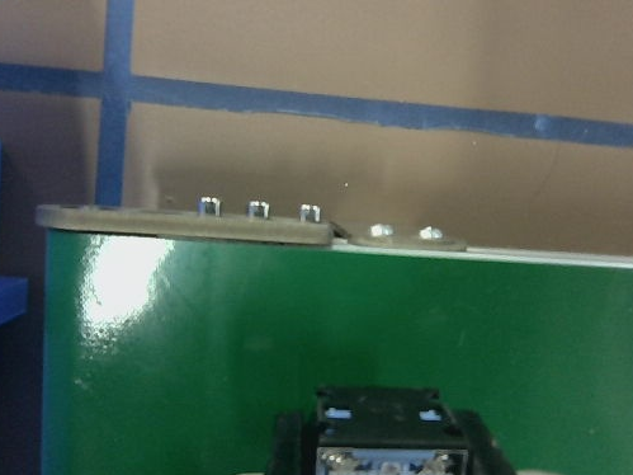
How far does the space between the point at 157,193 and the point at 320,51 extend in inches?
3.29

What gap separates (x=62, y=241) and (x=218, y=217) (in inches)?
1.66

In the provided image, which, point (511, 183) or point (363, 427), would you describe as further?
point (511, 183)

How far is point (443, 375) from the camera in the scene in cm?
17.1

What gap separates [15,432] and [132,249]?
0.411 ft

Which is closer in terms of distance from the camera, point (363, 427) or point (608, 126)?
point (363, 427)

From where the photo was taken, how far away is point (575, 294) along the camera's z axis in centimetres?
17.0

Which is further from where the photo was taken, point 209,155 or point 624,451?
point 209,155

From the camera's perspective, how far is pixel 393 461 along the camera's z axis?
0.13 metres

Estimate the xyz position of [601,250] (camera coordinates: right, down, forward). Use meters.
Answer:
(0.118, 0.006, 0.239)

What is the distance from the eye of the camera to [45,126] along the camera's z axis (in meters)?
0.22

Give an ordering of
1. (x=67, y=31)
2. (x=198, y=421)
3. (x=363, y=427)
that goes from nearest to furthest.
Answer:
(x=363, y=427) → (x=198, y=421) → (x=67, y=31)

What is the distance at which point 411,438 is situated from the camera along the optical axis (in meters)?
0.13

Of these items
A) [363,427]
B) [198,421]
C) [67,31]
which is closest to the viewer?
[363,427]

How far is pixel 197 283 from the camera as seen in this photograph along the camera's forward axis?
0.535 feet

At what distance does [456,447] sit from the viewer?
0.423 feet

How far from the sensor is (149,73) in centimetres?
22.5

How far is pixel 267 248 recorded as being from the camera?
0.16 m

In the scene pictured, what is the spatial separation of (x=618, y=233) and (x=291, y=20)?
158 mm

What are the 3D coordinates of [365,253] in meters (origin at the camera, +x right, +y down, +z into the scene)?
(0.014, 0.004, 0.165)

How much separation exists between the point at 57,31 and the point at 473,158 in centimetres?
16.7

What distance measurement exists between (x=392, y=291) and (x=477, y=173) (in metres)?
0.09

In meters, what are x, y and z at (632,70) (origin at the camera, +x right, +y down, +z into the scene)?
(0.128, -0.067, 0.233)
